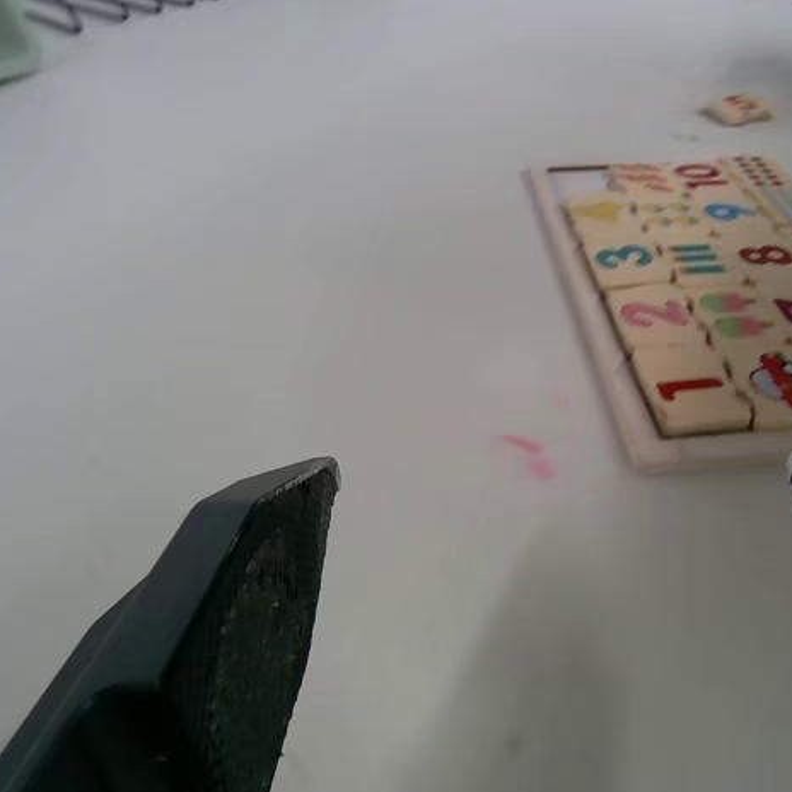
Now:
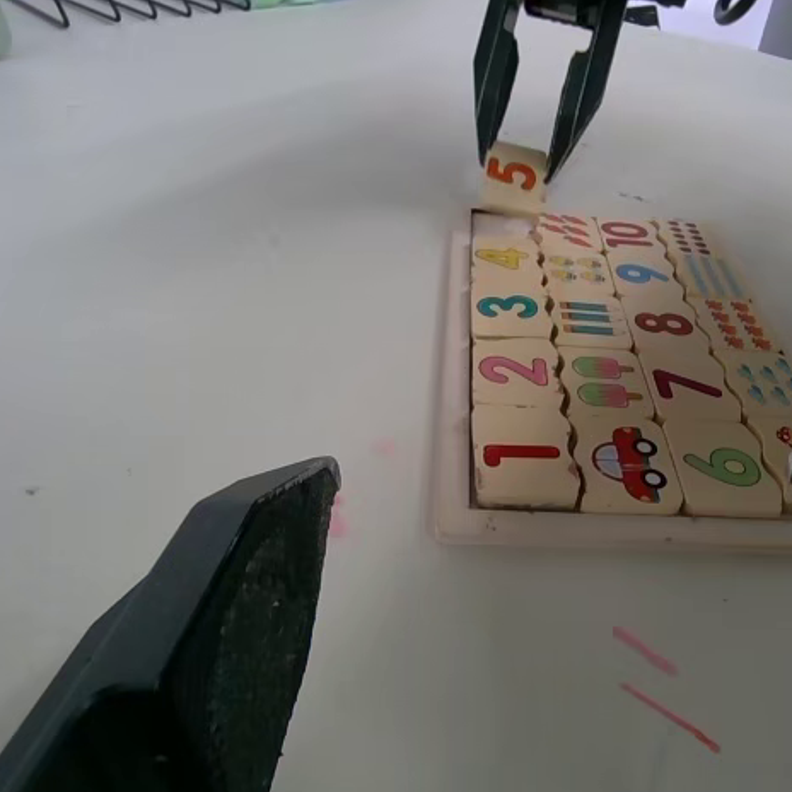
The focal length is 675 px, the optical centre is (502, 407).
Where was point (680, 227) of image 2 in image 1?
[747, 163]
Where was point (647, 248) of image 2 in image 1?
[725, 186]
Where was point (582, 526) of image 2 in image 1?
[761, 443]
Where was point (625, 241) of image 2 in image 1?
[702, 182]
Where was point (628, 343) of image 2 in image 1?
[742, 277]
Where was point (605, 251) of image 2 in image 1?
[687, 194]
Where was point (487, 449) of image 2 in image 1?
[660, 387]
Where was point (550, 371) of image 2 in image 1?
[684, 311]
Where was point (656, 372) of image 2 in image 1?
[776, 301]
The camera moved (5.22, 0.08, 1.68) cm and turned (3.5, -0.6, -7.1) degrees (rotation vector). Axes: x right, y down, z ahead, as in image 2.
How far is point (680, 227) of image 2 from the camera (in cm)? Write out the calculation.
Same point in image 1: (747, 163)
Lens distortion: small
Corrected for the turn = (747, 163) rotated by (-3.5, 0.6, 7.1) degrees = (776, 240)
Parallax in x = 776 - 680 = 96 px
Pixels from centre = 776 - 502 = 274 px
Depth = (focal length · move right - pixels from centre · move ahead) / parallax = (675 · 5.22 - 274 · 1.68) / 96 = (3523.5 - 460.32) / 96 = 3063.18 / 96 = 31.9 cm
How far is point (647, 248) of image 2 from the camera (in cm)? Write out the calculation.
Same point in image 1: (725, 186)
Lens distortion: small
Corrected for the turn = (725, 186) rotated by (-3.5, 0.6, 7.1) degrees = (752, 259)
Parallax in x = 752 - 647 = 105 px
Pixels from centre = 752 - 502 = 250 px
Depth = (focal length · move right - pixels from centre · move ahead) / parallax = (675 · 5.22 - 250 · 1.68) / 105 = (3523.5 - 420) / 105 = 3103.5 / 105 = 29.6 cm
